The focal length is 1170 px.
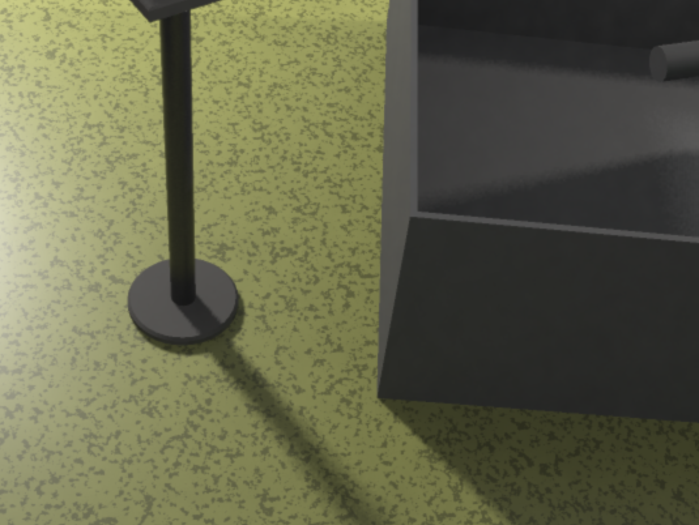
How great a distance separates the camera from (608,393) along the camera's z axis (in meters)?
0.745

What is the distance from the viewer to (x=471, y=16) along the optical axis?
1.011 m

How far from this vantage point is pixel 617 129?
37.49 inches

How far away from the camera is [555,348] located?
71.2 centimetres

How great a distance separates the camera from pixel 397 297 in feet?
2.235

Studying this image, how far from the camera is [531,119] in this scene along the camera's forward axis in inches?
37.43

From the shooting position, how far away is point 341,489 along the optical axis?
2.330ft

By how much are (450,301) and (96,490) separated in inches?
9.32

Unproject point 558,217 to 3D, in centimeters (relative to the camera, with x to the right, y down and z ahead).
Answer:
(15.8, -3.4, 87.9)

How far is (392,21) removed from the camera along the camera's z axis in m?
0.938

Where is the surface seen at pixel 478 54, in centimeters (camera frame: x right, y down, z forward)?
(11.1, -17.8, 100.1)

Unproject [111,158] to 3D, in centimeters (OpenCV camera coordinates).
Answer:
(-17.6, -7.7, 88.1)

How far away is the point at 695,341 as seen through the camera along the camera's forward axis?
702mm
